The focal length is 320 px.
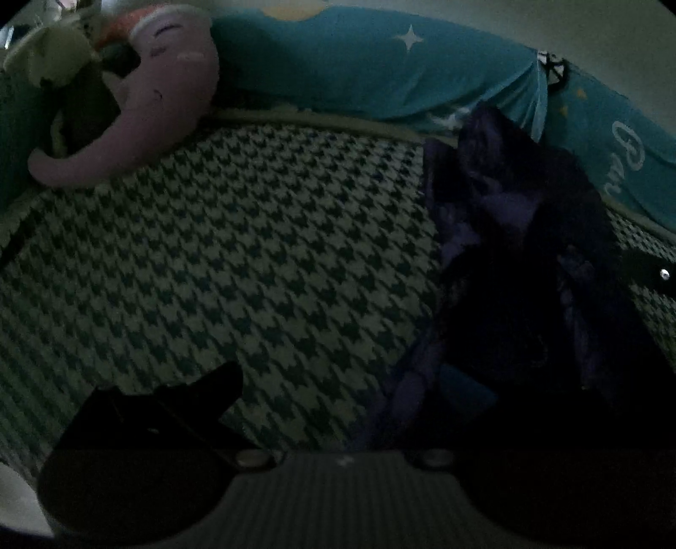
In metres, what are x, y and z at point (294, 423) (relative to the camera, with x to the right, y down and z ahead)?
(-0.030, 0.079, 0.174)

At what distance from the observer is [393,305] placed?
229mm

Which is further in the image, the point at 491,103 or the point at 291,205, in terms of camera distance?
the point at 491,103

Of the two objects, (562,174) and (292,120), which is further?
(292,120)

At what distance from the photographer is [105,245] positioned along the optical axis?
243 mm

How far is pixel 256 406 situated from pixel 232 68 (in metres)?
0.47

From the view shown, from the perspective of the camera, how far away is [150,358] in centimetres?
18.8

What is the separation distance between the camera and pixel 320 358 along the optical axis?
202 mm

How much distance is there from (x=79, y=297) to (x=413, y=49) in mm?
473

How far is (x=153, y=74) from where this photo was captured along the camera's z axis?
259 mm

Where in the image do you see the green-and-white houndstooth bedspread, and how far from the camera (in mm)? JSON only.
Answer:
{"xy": [237, 262], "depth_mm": 245}

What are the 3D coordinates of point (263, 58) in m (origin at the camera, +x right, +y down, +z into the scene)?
(-0.120, -0.341, 0.358)

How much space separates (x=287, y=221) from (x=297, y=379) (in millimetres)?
146

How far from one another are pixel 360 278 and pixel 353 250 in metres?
0.03

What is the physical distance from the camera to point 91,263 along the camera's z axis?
0.23 meters

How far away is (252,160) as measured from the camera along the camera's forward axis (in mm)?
326

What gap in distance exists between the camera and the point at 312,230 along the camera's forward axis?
0.27m

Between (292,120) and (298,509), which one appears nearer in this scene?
(298,509)
